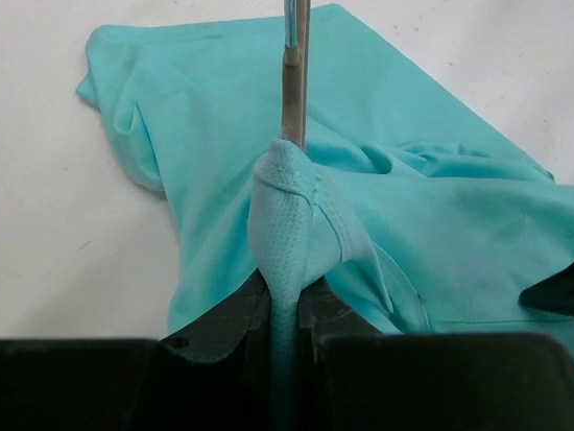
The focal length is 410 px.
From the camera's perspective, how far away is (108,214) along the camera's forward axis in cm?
32.2

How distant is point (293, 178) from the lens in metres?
0.116

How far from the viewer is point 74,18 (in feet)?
1.194

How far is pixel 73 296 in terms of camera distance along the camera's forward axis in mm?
307

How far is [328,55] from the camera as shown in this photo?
35.3cm

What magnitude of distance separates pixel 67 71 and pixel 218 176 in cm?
17.0

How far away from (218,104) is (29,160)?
0.156m

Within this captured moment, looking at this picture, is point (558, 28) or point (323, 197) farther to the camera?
point (558, 28)

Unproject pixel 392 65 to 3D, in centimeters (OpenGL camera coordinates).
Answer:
(9.2, 13.0, -35.1)

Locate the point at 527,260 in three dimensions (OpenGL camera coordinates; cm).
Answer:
(15.8, -3.0, -26.0)

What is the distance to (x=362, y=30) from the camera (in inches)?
14.17

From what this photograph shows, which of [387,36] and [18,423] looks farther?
[387,36]

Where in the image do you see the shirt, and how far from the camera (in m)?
[427, 206], 0.268 m

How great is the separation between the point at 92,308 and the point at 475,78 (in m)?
0.364

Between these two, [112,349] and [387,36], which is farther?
[387,36]

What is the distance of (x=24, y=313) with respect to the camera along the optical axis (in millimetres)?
304

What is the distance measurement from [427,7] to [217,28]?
0.191 metres

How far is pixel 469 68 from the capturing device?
0.353 m
